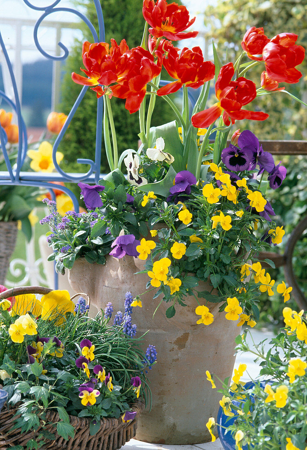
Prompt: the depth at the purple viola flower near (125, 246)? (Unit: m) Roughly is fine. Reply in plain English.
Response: That's 1.2m.

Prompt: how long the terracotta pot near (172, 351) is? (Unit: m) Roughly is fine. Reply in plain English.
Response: Roughly 0.4m at its longest.

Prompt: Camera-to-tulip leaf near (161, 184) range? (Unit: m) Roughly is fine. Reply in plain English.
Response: Around 1.2m.

